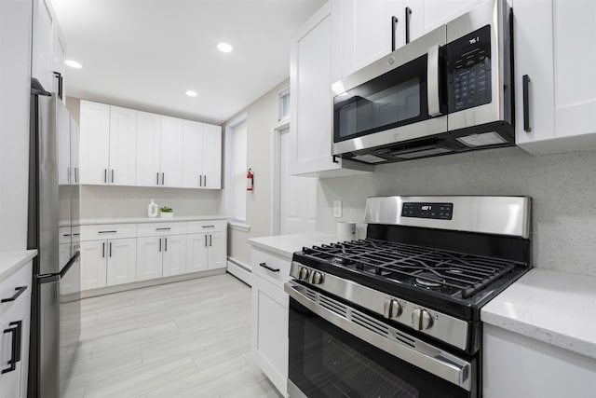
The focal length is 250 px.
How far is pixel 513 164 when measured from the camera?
112cm

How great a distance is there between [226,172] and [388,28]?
3693 millimetres

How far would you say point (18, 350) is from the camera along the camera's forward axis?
1082mm

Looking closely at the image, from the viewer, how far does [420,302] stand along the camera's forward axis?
74 cm

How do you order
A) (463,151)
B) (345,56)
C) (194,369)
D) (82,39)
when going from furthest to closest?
(82,39)
(194,369)
(345,56)
(463,151)

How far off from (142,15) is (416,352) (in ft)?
9.06

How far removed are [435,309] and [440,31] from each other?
1027mm

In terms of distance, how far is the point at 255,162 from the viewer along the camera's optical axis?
3.64m

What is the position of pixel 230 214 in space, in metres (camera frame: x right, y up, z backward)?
(-1.20, -0.28, -4.52)

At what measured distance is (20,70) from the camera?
1.32m

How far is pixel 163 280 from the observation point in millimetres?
3721

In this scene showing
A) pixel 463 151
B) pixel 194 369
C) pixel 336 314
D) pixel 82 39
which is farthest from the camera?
pixel 82 39

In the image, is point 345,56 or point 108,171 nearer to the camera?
point 345,56

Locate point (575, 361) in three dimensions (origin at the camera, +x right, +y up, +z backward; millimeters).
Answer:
(590, -345, -542)

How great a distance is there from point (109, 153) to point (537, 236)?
4.47 meters

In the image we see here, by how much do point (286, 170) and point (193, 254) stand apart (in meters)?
2.07

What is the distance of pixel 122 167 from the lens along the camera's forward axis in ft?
12.0

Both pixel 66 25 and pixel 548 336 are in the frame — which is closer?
pixel 548 336

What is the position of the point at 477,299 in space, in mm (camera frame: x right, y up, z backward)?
(482, -270, -685)

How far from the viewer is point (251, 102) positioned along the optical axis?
12.2 ft

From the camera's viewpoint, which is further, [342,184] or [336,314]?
[342,184]

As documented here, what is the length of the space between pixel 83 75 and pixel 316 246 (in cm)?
338

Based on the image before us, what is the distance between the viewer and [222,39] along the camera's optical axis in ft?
7.55
